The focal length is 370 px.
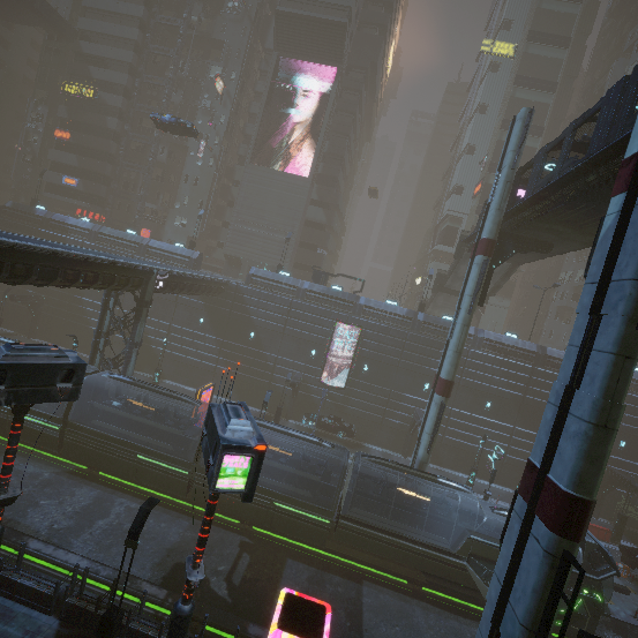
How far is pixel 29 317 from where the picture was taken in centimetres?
4133

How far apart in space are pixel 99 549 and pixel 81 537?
4.15 feet

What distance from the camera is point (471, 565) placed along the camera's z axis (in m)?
19.3

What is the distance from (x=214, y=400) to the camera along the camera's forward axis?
1469 inches

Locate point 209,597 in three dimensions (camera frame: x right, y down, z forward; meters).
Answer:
(-4.91, 12.43, 16.67)

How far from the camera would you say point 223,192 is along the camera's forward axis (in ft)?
172

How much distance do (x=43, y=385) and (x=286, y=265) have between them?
129 feet

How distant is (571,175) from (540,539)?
46.6 ft

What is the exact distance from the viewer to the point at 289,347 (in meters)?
38.0

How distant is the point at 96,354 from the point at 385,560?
2304cm

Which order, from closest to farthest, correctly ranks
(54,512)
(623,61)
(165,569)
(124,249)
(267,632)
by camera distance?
(267,632)
(165,569)
(54,512)
(124,249)
(623,61)

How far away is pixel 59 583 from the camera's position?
12.9 meters

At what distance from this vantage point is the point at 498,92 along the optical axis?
173 ft

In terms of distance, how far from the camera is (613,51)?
61826mm

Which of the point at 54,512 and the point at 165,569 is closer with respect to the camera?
the point at 165,569

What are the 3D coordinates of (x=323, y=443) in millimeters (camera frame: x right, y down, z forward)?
(250, 7059, 21060)

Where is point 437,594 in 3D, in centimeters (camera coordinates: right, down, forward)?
(650, 1509, 2048)

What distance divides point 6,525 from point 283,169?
62808 millimetres

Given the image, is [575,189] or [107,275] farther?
[107,275]

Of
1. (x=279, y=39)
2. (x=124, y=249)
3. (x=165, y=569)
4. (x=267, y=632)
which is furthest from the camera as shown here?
(x=279, y=39)

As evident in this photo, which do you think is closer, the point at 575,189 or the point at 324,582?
the point at 575,189

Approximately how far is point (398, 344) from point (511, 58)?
47.1 meters

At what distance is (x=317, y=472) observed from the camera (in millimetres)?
20689
